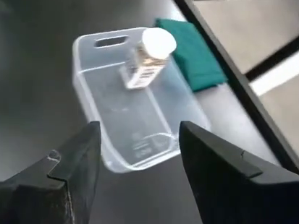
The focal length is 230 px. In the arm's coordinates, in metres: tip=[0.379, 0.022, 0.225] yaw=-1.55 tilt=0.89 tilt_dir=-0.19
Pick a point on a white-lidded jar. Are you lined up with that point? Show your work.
White-lidded jar: pixel (148, 56)
Going straight down, the gripper lands at: (82, 191)
Gap right in the picture ≈ 0.069 m
Gap up in the picture ≈ 0.176 m
Picture right, in the arm's axes = (cos(yaw), sin(yaw)) = (cos(-1.55), sin(-1.55)) = (0.021, -1.000)
Picture up, in the arm's axes = (-sin(yaw), cos(yaw)) = (1.000, 0.021)
Move = gap right · picture right + gap up · picture up = 0.069 · (0.021, -1.000) + 0.176 · (1.000, 0.021) = (0.177, -0.065) m
New position = tip + move = (0.379, 0.022) + (0.177, -0.065) = (0.556, -0.043) m
Length of the move = √(0.177² + (-0.065)²) = 0.189 m
Lined up (within 0.02 m)? 0.189 ≥ 0.02, so no
